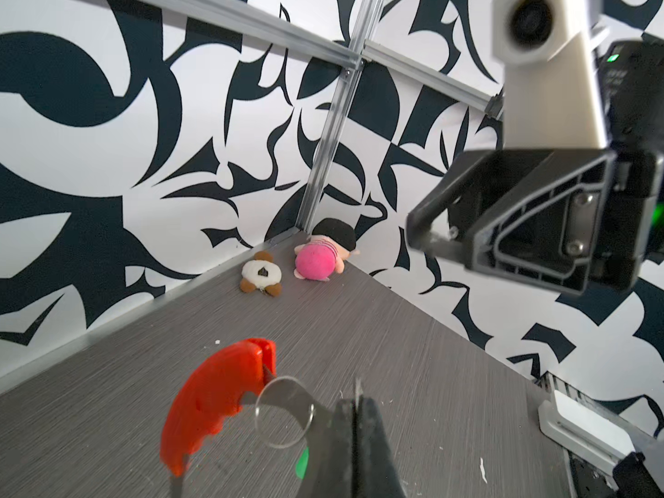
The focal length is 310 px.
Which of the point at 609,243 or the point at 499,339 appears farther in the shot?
the point at 499,339

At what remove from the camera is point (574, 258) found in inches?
5.45

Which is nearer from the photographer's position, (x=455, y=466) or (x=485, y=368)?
(x=455, y=466)

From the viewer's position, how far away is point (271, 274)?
2.047 ft

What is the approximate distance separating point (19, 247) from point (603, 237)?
0.514 metres

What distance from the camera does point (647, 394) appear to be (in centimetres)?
63.5

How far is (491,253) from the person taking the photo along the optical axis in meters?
0.124

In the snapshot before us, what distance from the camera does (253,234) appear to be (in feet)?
2.407

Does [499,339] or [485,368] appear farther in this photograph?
[499,339]

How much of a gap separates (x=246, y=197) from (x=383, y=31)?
0.456 m

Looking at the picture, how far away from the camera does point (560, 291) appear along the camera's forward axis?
0.142m

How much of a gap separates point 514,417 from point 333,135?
2.320ft

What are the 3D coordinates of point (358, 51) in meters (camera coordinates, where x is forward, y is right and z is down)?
(0.677, 0.061, -0.413)

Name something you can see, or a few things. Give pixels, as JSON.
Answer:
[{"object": "keys", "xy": [303, 462]}, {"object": "keyring", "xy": [212, 400]}]

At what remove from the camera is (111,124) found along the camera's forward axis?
36.6 centimetres

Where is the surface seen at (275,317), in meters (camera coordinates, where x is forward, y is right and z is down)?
(0.583, -0.102, 0.118)

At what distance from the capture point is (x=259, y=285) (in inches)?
24.01

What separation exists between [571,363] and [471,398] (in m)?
0.314
